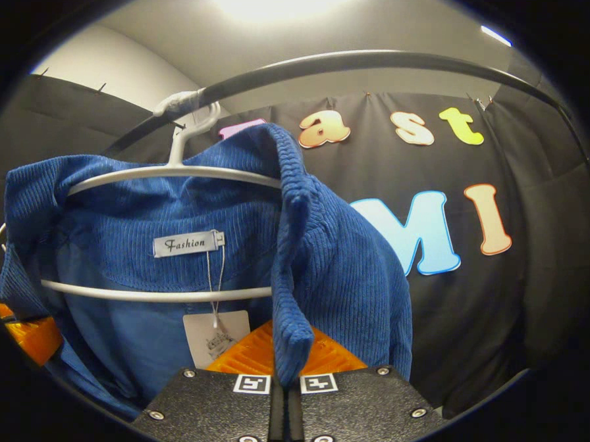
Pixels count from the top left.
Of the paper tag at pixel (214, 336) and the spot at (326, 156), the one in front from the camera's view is the paper tag at pixel (214, 336).
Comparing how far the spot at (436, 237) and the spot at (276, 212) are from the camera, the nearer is the spot at (276, 212).
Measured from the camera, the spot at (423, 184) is 65 centimetres away.
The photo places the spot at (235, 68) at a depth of 157 centimetres.
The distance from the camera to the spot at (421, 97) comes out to 80 centimetres.
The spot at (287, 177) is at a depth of 9 centimetres.
